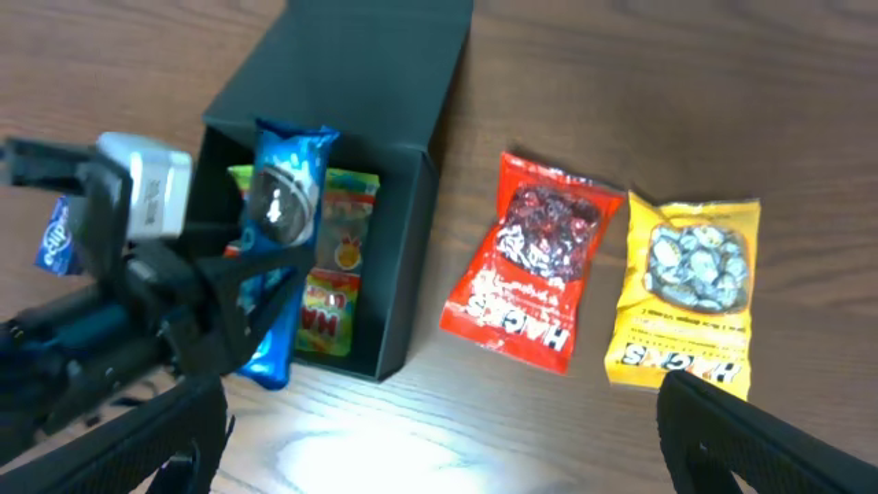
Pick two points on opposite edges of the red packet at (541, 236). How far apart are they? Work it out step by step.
Actual span ≈ 16.2 cm
Opposite edges: (500, 351), (565, 173)
Span in the image = √((565 - 500)² + (351 - 173)²) = 189 px
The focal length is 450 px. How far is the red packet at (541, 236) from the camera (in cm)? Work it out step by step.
Depth = focal length × actual span / span in the image = 450 × 16.2 / 189 = 38.6 cm
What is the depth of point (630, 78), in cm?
41.0
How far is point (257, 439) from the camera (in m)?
0.419
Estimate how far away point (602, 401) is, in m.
0.377
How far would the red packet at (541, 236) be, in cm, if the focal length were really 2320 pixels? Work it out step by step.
Depth = focal length × actual span / span in the image = 2320 × 16.2 / 189 = 198.9 cm
